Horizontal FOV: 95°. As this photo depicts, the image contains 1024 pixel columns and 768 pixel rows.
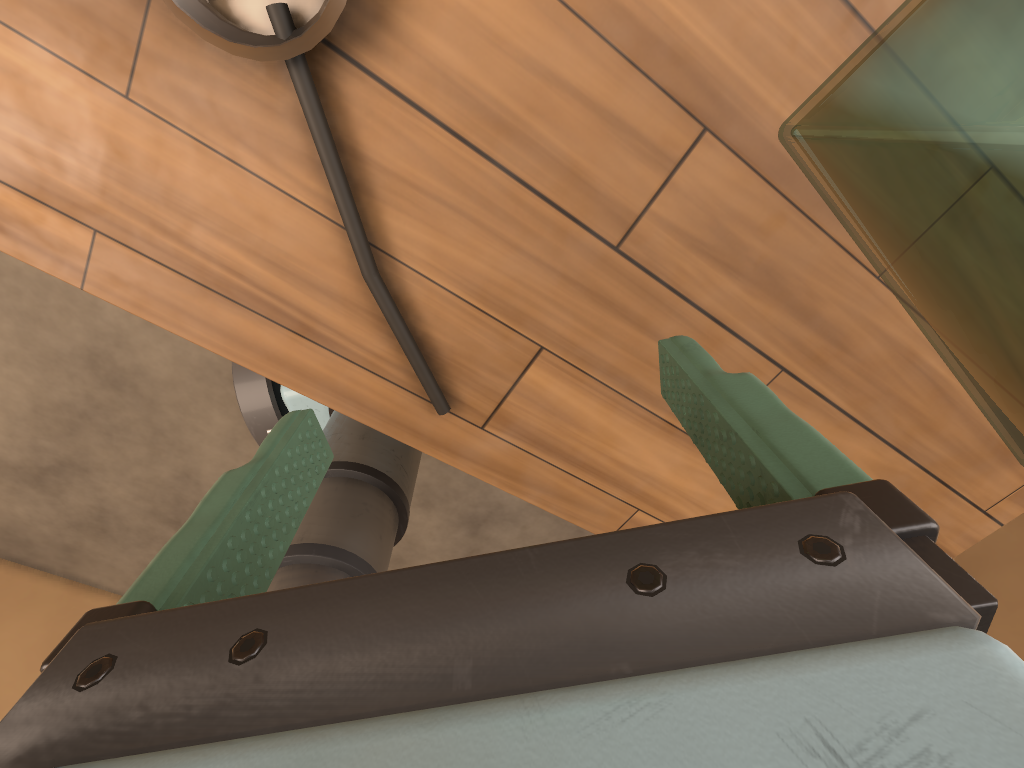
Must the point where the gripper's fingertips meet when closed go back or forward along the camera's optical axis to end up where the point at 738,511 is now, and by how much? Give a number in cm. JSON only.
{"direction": "back", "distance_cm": 8.9}

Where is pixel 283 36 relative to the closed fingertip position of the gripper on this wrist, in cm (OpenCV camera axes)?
(-11.6, -19.4, 10.2)

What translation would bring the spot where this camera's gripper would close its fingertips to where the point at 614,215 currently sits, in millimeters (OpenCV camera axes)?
(78, -120, 168)

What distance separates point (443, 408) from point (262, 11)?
267mm

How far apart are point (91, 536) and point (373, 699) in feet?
6.50

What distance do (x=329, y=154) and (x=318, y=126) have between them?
0.01 metres

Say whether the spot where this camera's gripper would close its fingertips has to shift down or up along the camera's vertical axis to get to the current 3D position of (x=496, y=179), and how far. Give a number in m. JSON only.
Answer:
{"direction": "up", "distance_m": 0.139}

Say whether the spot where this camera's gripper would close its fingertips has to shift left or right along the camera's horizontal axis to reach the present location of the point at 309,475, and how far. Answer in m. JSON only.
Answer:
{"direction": "left", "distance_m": 0.053}

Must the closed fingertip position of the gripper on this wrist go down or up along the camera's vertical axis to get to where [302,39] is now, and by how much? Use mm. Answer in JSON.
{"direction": "up", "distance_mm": 187}

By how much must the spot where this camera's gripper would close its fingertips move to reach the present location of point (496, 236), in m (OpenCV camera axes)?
(-0.003, -0.107, 0.172)

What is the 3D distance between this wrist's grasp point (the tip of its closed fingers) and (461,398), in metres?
0.24

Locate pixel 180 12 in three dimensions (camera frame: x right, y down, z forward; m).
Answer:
(-0.169, -0.189, 0.239)

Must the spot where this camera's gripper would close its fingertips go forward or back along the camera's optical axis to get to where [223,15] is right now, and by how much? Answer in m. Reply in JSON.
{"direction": "forward", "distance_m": 0.106}

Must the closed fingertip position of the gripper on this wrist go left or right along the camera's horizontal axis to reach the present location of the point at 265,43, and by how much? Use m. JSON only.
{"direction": "left", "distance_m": 0.126}

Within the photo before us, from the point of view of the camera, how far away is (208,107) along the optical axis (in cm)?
28.2

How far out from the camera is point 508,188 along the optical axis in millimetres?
310

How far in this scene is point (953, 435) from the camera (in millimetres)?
423

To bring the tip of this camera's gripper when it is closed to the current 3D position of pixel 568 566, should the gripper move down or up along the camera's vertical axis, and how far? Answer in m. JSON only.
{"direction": "down", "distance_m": 0.018}

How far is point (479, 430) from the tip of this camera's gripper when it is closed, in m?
0.25

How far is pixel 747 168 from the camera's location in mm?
309
